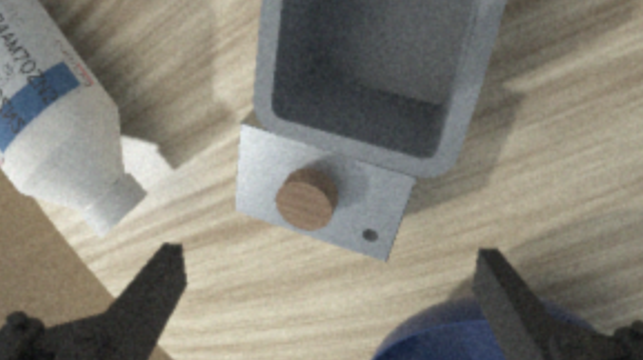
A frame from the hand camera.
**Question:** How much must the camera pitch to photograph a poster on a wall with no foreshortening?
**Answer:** Approximately 52°

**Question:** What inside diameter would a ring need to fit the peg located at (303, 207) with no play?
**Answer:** Approximately 2 cm

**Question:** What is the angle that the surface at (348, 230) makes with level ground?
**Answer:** Approximately 0°

